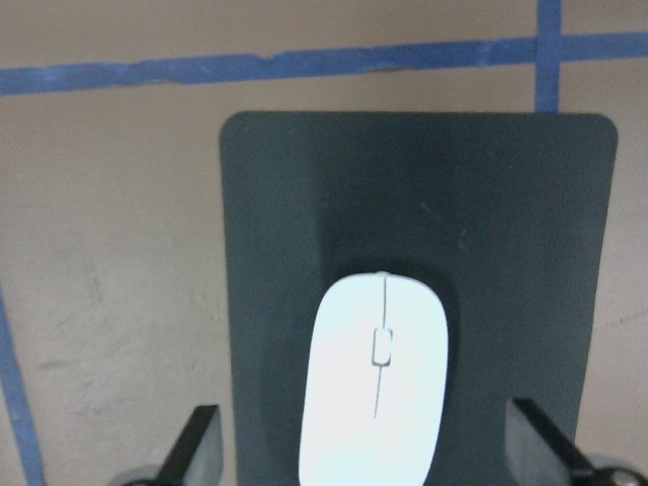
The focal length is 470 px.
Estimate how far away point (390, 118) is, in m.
0.186
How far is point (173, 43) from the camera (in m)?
0.176
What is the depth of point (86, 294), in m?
0.197
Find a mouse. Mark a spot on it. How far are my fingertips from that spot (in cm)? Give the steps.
Where the fingertips would meet: at (361, 415), depth ≈ 16.0 cm
Mouse: at (377, 375), depth ≈ 18.8 cm
Ahead = object depth - fingertip depth = 18.8 - 16.0 = 2.8 cm
Right of the fingertips ≈ 0.8 cm
Down from the fingertips ≈ -0.6 cm
Straight-line distance = sqrt(ahead^2 + right^2 + down^2) = sqrt(2.8^2 + 0.8^2 + (-0.6)^2) = 3.0 cm
